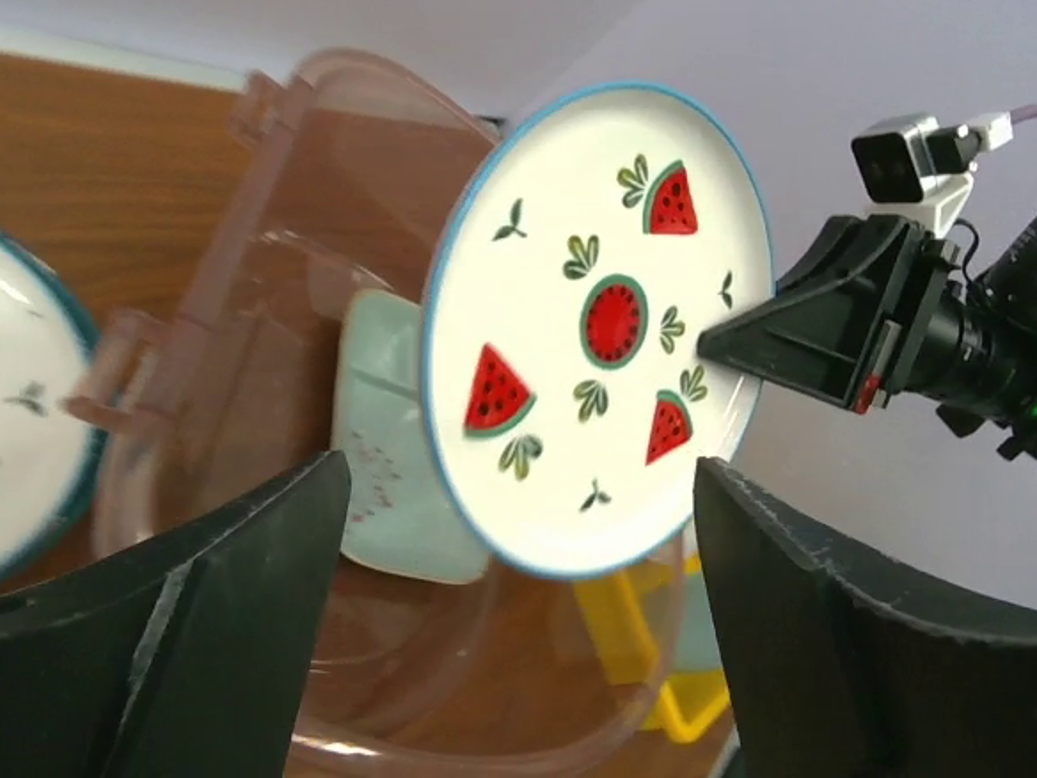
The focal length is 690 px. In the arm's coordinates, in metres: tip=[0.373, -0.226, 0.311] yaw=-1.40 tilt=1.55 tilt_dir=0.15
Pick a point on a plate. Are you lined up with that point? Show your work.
Plate: pixel (606, 235)
Where the gripper would land if lowered vertically: (57, 719)
Gap right in the image ≈ 0.057 m
Gap up in the image ≈ 0.140 m
Image right, in the arm's axes = (cos(yaw), sin(yaw)) = (cos(-1.40), sin(-1.40)) = (0.170, -0.985)
Image up, in the arm's axes = (-sin(yaw), cos(yaw)) = (0.985, 0.170)
Move = gap right * image right + gap up * image up = 0.057 * (0.170, -0.985) + 0.140 * (0.985, 0.170) = (0.148, -0.032) m
Goal = tip + move = (0.373, -0.226) + (0.148, -0.032) = (0.521, -0.258) m
Distance to move = sqrt(0.148^2 + (-0.032)^2) = 0.151 m
Lined up (within 0.02 m)? 0.151 >= 0.02, so no
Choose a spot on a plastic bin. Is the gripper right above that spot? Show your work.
Plastic bin: pixel (476, 679)
Where the gripper would land if lowered vertically: (57, 719)
Gap right in the image ≈ 0.240 m
Gap up in the image ≈ 0.064 m
Image right, in the arm's axes = (cos(yaw), sin(yaw)) = (cos(-1.40), sin(-1.40)) = (0.170, -0.985)
Image up, in the arm's axes = (-sin(yaw), cos(yaw)) = (0.985, 0.170)
Move = gap right * image right + gap up * image up = 0.240 * (0.170, -0.985) + 0.064 * (0.985, 0.170) = (0.104, -0.226) m
Goal = tip + move = (0.373, -0.226) + (0.104, -0.226) = (0.477, -0.452) m
Distance to move = sqrt(0.104^2 + (-0.226)^2) = 0.249 m
Lined up (within 0.02 m)? 0.249 >= 0.02, so no
